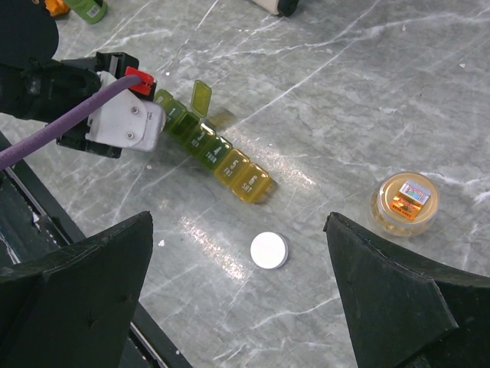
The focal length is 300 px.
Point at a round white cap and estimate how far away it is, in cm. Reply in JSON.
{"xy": [269, 251], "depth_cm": 31.9}
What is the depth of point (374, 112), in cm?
32.9
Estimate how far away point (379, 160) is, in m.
0.32
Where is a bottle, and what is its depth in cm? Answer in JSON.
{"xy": [90, 11], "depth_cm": 50.2}
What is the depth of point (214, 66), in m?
0.41
